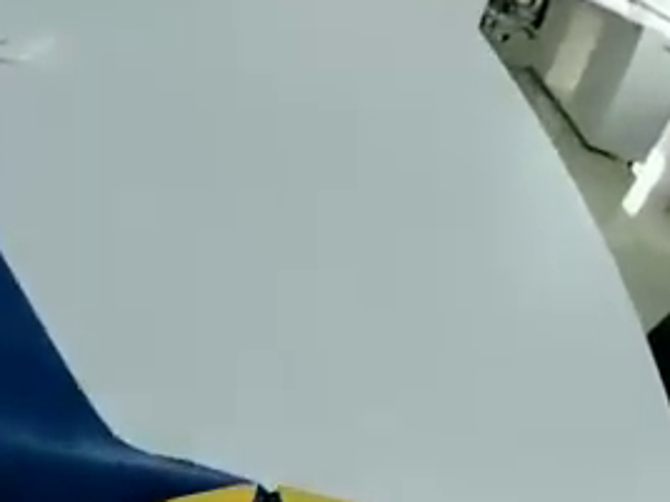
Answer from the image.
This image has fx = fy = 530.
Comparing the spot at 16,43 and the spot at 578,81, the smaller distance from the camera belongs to the spot at 16,43.
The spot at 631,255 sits 189 cm from the camera.
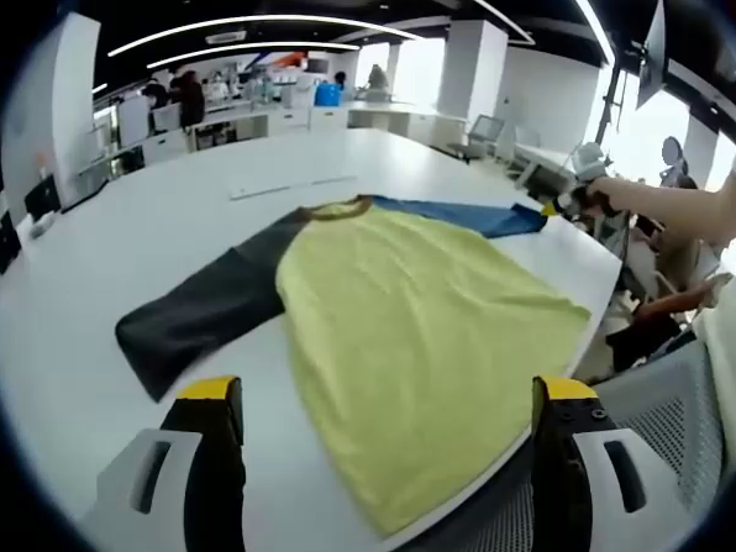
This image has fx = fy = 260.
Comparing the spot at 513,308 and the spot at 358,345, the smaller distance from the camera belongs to the spot at 358,345.
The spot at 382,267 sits 33 cm from the camera.
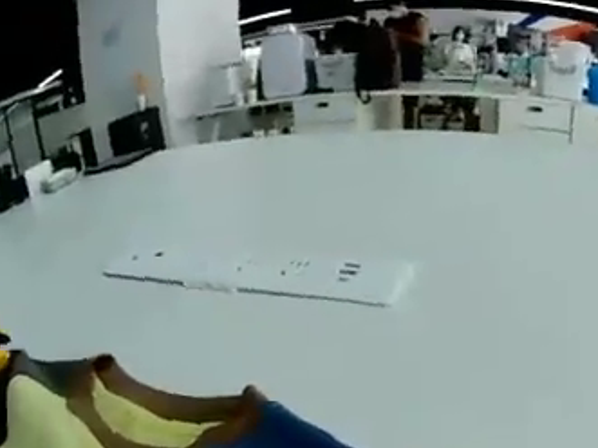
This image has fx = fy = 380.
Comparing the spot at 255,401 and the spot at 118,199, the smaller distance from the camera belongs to the spot at 255,401.
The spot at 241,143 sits 87 cm from the camera.
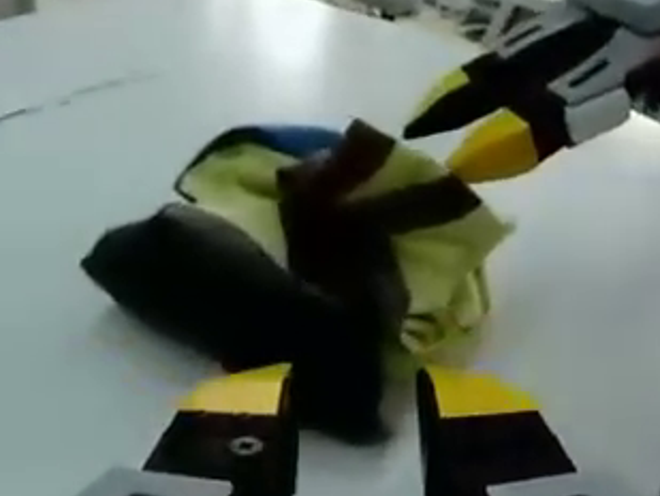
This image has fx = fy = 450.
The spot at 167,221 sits 19 cm from the camera.
